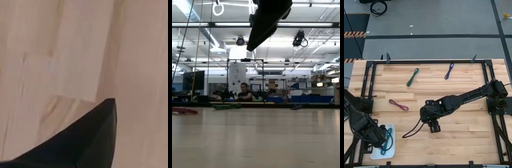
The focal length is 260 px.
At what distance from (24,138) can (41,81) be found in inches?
2.10

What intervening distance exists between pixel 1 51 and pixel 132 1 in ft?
0.43

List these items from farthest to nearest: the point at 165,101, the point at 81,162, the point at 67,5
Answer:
1. the point at 67,5
2. the point at 165,101
3. the point at 81,162

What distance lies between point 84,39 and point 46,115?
0.256ft

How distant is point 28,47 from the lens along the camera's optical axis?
0.839 ft

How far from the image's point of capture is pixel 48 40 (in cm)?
25.1

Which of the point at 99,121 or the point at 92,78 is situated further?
the point at 92,78

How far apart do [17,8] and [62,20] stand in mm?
45

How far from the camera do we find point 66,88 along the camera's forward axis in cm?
24.6

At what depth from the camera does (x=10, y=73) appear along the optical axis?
25.9 centimetres

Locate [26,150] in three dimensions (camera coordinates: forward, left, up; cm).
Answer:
(25.4, 5.0, -5.9)

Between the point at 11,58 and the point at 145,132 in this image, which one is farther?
the point at 11,58

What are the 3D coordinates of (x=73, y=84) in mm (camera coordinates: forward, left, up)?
(245, 8, 0)

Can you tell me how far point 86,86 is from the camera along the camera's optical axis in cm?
24.2

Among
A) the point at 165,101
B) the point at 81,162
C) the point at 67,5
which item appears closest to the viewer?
the point at 81,162

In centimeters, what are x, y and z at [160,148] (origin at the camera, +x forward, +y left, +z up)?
(22.5, -6.9, -5.8)

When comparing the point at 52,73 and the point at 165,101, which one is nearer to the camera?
the point at 165,101

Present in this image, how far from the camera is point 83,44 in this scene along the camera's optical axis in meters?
0.24

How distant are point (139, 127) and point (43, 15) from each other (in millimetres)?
139

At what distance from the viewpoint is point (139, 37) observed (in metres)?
0.23

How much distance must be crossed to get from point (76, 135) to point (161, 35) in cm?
17.9

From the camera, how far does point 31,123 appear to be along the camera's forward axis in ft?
0.83

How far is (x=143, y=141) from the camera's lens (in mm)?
229
